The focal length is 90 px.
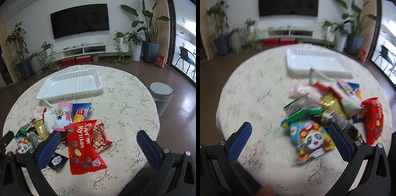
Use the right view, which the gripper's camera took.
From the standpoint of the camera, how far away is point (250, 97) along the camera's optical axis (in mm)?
197

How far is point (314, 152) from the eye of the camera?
4.79 inches

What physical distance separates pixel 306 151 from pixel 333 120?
0.064 meters

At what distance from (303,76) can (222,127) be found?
246 millimetres

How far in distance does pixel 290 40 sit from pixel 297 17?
22.38 inches

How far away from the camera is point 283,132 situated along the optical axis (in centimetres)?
16.2

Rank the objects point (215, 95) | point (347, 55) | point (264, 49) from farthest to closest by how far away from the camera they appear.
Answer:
point (347, 55)
point (264, 49)
point (215, 95)

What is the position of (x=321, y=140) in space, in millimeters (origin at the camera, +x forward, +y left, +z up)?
(131, -38, -66)

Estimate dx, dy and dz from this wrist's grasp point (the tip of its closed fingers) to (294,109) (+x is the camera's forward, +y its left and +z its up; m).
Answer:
(0.026, -0.005, 0.013)

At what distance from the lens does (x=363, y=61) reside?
1.469 metres

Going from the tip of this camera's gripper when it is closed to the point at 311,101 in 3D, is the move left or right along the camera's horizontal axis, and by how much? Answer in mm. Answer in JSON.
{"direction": "right", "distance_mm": 36}

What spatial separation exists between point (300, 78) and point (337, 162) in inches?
8.74

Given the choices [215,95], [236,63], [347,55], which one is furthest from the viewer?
[347,55]

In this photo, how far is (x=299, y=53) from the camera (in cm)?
32.3

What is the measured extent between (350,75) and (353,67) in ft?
0.263

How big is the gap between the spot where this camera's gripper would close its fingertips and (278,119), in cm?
5.4

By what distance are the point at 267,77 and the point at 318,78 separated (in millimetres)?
136

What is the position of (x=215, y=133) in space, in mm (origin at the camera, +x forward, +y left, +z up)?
(531, 719, -322)

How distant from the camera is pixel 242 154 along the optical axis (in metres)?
0.122

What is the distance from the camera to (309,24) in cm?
146.8

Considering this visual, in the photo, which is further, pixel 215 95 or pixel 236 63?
pixel 236 63

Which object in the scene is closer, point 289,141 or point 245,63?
point 289,141

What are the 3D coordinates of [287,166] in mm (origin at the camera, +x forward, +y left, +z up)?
(124, 15, -116)

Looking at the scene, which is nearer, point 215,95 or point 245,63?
point 245,63

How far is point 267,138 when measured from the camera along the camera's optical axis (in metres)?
0.150

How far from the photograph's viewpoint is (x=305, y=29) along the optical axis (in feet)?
5.095

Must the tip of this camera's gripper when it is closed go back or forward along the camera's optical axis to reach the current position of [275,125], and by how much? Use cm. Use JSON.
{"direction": "forward", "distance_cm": 3.7}
